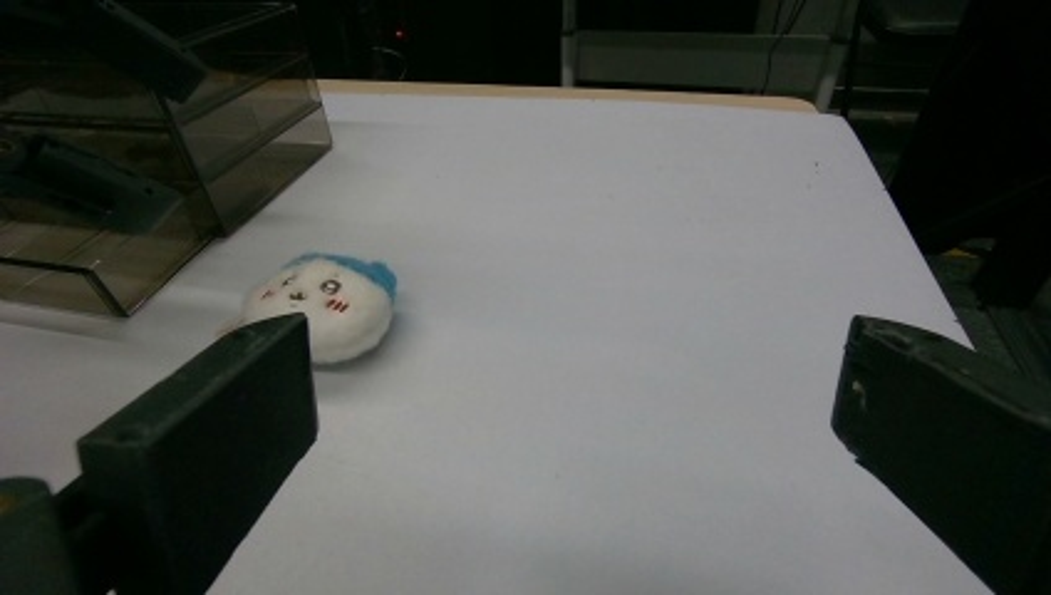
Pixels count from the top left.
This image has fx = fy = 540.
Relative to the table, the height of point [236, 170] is 3.0 cm.
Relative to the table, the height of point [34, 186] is 9.6 cm.
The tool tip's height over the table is 9.2 cm.
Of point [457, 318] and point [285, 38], point [457, 318] is lower.
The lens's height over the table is 16.9 cm.
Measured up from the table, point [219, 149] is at 4.6 cm.
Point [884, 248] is 0.0 cm above the table.
